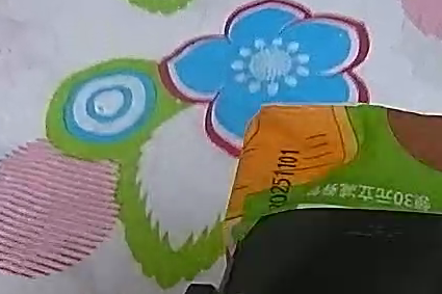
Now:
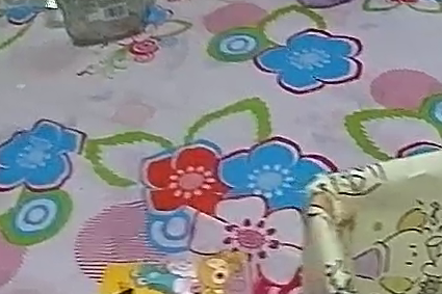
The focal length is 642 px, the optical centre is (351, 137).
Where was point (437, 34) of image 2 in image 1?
out of view
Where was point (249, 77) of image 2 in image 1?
out of view
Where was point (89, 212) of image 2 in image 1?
out of view
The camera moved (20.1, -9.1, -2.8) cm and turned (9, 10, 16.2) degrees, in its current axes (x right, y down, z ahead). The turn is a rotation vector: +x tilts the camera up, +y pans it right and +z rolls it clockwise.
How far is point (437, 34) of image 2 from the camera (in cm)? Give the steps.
In image 1: out of view, so can't triangulate
Estimated depth ≈ 52.3 cm
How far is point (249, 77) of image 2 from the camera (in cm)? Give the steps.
In image 1: out of view, so can't triangulate
Estimated depth ≈ 47.7 cm
